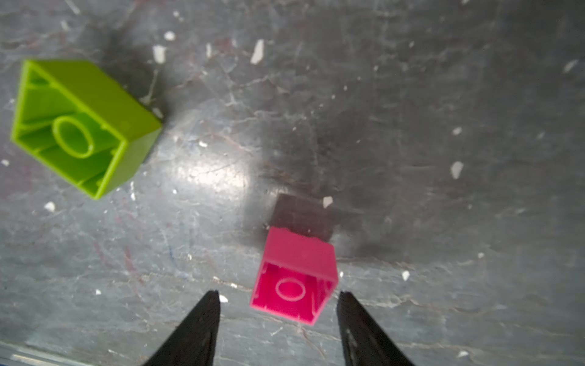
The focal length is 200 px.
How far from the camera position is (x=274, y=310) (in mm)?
96

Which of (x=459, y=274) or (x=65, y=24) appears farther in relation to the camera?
(x=459, y=274)

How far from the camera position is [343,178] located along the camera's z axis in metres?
0.09

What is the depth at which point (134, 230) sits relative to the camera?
0.383ft

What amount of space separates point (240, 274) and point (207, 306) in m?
0.04

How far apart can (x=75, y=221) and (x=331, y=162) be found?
0.15 meters

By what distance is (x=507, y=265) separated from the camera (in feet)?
0.32

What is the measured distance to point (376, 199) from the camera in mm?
90

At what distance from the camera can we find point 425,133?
0.08 m

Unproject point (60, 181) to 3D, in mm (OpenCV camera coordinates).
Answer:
(-116, -1, 107)

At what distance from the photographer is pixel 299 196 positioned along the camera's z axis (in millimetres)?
95

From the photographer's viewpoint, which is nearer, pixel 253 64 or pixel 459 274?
pixel 253 64

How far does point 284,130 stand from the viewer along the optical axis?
8.2cm

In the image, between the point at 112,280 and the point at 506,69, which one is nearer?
the point at 506,69

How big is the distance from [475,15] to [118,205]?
16.3cm

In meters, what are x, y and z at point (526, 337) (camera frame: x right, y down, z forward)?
(0.141, 0.083, 0.119)

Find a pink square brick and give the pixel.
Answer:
[296,278]

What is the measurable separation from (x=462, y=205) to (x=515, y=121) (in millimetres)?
33

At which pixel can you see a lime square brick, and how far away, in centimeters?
(82, 126), 6.7 centimeters
